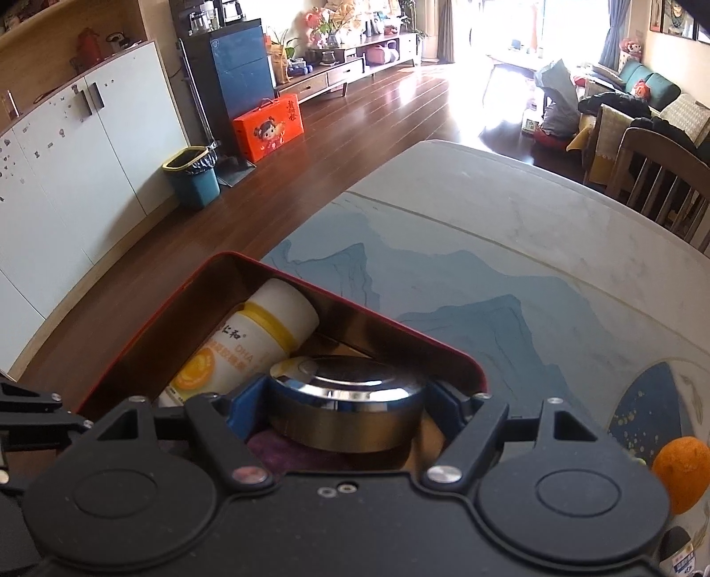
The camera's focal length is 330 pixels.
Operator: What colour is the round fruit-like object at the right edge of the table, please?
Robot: It is orange.
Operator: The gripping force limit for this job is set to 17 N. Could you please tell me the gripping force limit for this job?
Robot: 17 N
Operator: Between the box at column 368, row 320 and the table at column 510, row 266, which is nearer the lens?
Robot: The box
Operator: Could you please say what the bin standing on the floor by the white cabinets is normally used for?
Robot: It is normally used for holding rubbish.
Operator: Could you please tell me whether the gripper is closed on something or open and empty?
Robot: The gripper looks closed around a round metallic object.
